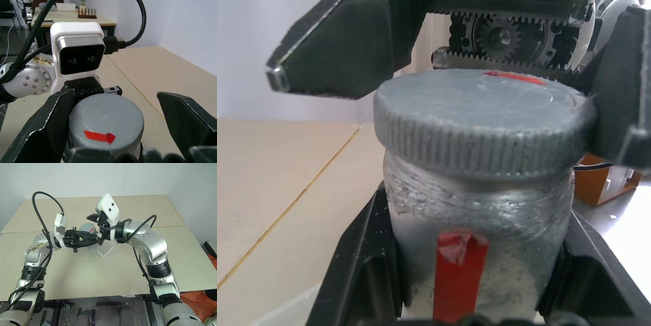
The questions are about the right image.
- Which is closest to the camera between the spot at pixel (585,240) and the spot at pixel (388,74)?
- The spot at pixel (585,240).
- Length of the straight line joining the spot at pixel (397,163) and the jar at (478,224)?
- 2.1 cm.
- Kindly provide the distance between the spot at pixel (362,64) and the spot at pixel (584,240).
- 7.2 cm.
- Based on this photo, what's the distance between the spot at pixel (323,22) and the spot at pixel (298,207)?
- 33.2 cm.
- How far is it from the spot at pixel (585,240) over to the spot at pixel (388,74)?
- 7.6 cm.
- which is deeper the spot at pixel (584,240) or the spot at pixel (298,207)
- The spot at pixel (298,207).
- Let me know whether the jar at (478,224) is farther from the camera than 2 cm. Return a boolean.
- True
